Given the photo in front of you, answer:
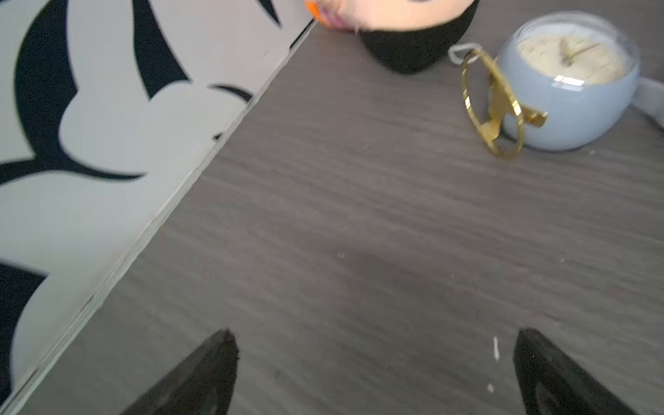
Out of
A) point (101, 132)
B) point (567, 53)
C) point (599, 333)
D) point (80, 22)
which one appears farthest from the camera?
point (101, 132)

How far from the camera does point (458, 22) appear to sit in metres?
0.21

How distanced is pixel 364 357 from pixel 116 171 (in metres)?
0.25

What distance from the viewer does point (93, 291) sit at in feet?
0.94

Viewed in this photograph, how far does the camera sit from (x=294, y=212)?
22.4 cm

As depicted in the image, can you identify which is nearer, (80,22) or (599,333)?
(599,333)

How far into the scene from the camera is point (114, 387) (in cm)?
20.0

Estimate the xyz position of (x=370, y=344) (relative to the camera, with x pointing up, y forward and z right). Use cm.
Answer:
(-7.1, 16.8, 2.3)

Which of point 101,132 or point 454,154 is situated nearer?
point 454,154

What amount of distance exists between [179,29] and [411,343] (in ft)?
1.03

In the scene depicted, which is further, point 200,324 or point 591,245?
point 200,324

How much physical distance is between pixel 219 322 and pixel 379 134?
16.9 centimetres

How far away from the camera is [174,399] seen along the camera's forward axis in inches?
3.13

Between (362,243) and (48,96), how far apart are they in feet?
0.78

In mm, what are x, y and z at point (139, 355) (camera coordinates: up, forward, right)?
(-84, 205, -115)

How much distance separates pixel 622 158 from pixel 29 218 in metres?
0.42

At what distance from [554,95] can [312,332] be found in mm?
195

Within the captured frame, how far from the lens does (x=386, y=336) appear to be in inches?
6.58

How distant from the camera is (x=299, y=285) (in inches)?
7.68

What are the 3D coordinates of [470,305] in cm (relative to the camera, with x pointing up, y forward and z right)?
(-5.2, 16.2, 8.0)

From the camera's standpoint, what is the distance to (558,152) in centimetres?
18.8

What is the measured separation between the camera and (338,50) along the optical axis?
1.022ft

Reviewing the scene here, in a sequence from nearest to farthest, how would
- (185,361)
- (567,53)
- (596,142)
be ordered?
(185,361) < (567,53) < (596,142)
